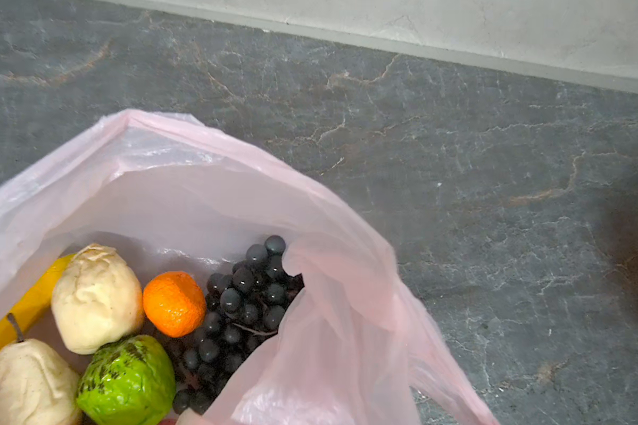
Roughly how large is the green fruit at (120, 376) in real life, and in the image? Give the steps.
True size ≈ 7.0 cm
Edge pixels: (95, 351), (162, 418)
Apparent size = sqrt((162 - 95)^2 + (418 - 351)^2) = 95 px
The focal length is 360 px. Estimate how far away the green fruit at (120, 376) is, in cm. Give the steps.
Depth = focal length * true size / apparent size = 360 * 7.0 / 95 = 26.5 cm
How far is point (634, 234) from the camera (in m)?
0.396
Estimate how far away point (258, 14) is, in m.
0.439
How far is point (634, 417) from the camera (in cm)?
34.1
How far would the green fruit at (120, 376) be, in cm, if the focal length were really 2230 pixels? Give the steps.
Depth = focal length * true size / apparent size = 2230 * 7.0 / 95 = 164.3 cm
